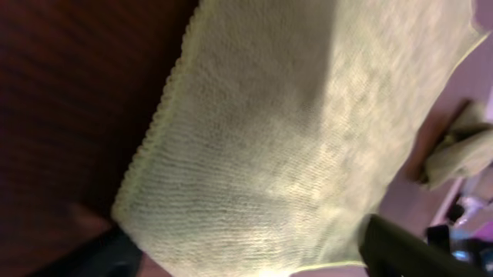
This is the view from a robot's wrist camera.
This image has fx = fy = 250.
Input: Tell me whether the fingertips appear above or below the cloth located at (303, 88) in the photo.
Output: The fingertips appear below the cloth located at (303, 88) in the photo.
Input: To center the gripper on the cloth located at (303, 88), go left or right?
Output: right
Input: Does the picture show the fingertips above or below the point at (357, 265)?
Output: The fingertips appear above the point at (357, 265) in the picture.
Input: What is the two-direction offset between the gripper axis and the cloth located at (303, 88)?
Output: Move the gripper 1.1 in to the right and 1.6 in up.
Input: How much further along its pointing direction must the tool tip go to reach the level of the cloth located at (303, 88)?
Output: Still 2.1 in.
